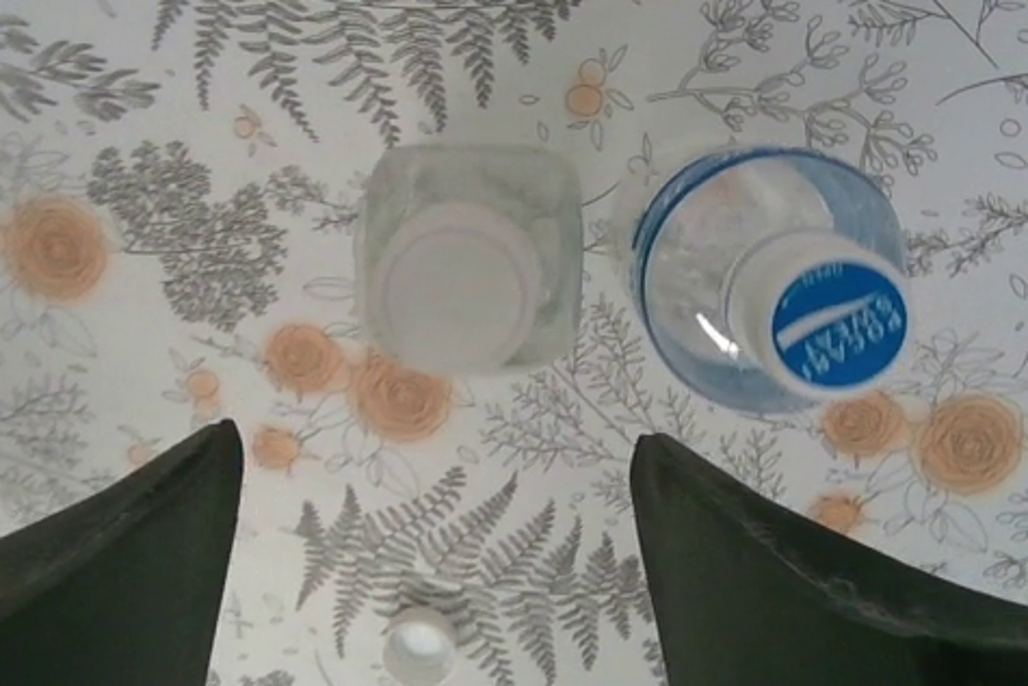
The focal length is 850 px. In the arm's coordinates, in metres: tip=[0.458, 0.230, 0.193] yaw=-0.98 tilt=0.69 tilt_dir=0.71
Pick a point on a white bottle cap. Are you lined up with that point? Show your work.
White bottle cap: at (814, 301)
Where the gripper would land, going straight down: (487, 302)
Gap right in the image ≈ 0.069 m
Gap up in the image ≈ 0.024 m
Image right, in the arm's axes = (cos(yaw), sin(yaw)) = (cos(-0.98), sin(-0.98)) = (0.557, -0.830)
Image up, in the arm's axes = (-sin(yaw), cos(yaw)) = (0.830, 0.557)
Move = gap right × image right + gap up × image up = 0.069 × (0.557, -0.830) + 0.024 × (0.830, 0.557) = (0.058, -0.044) m
Goal = tip + move = (0.458, 0.230) + (0.058, -0.044) = (0.516, 0.186) m
Distance to move = √(0.058² + (-0.044)²) = 0.073 m
Lined up (within 0.02 m)? 0.073 ≥ 0.02, so no
